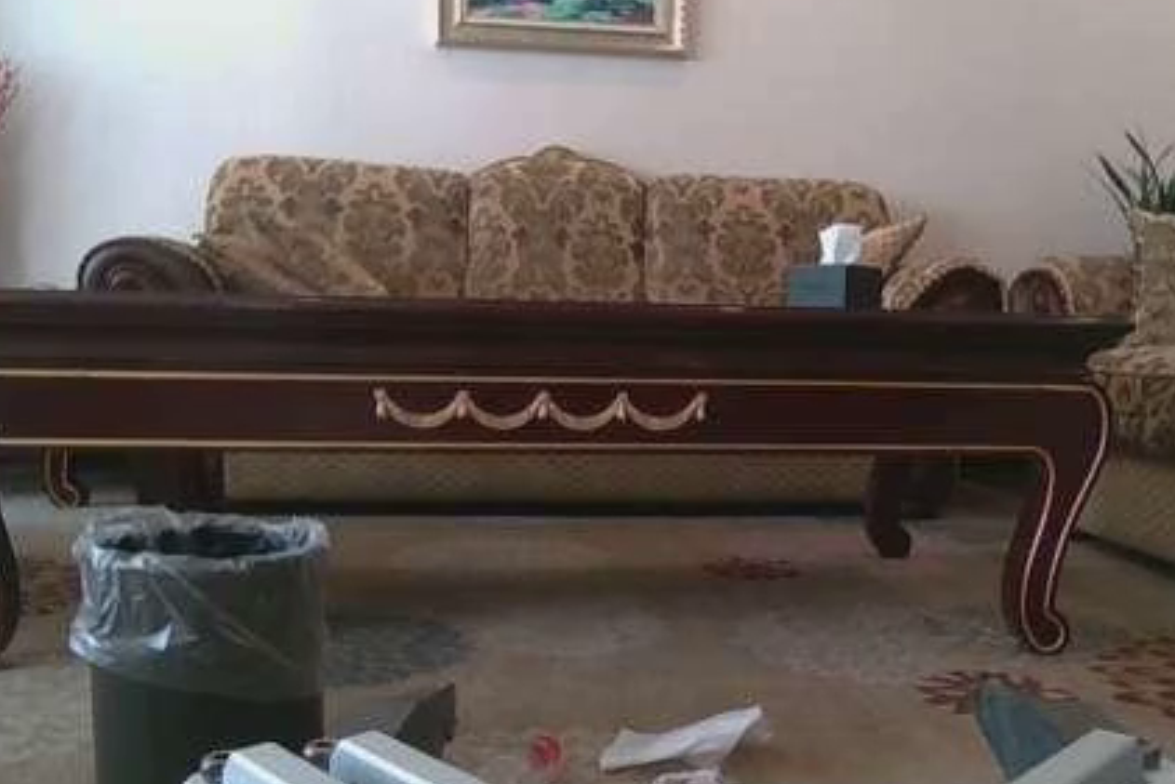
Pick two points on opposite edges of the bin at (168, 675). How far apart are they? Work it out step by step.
True span ≈ 20.6 cm
Edge pixels: (86, 673), (321, 680)
Apparent span = √((321 - 86)² + (680 - 673)²) = 235 px
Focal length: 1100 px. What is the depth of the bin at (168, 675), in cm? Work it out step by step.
Depth = focal length · true span / apparent span = 1100 · 20.6 / 235 = 96.4 cm
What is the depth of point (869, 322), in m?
1.51
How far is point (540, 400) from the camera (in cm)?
149.5
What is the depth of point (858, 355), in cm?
154.2
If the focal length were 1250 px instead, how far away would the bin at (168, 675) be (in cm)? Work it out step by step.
Depth = focal length · true span / apparent span = 1250 · 20.6 / 235 = 109.6 cm
